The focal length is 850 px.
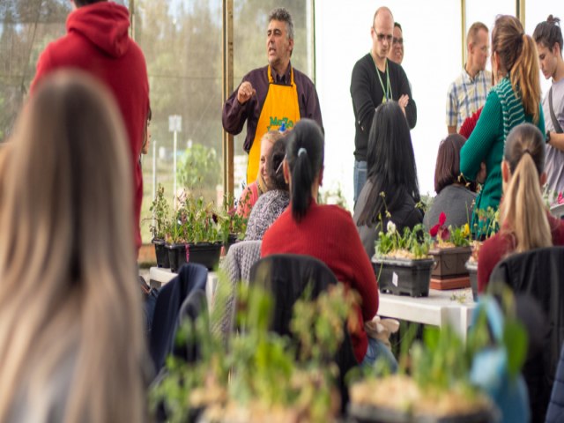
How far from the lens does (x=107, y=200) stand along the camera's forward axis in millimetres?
1204

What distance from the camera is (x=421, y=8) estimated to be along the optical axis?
27.3 feet

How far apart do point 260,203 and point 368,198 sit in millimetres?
497

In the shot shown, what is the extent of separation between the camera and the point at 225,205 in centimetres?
480

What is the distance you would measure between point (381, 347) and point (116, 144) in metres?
1.95

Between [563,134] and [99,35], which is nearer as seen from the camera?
[99,35]

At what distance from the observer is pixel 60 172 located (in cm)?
118

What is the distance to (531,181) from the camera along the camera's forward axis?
2766 millimetres

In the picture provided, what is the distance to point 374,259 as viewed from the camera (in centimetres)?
352

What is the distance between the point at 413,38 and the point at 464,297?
18.3 ft

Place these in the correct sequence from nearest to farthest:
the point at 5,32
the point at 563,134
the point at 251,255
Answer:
the point at 251,255 < the point at 563,134 < the point at 5,32

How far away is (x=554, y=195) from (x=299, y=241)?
8.44ft

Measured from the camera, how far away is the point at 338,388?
251cm

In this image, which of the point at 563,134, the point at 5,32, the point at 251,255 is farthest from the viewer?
the point at 5,32

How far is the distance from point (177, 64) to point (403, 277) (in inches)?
172

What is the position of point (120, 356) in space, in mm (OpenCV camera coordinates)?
(-219, 197, 1158)

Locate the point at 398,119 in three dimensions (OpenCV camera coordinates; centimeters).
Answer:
(54, -43, 396)

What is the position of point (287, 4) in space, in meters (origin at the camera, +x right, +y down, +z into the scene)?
(0.05, -1.87, 7.73)

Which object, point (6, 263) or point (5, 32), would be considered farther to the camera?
point (5, 32)

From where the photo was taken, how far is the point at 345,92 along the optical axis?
8.04m

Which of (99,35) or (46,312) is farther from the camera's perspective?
(99,35)

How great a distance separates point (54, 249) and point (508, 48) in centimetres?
326

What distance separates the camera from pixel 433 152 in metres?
8.33
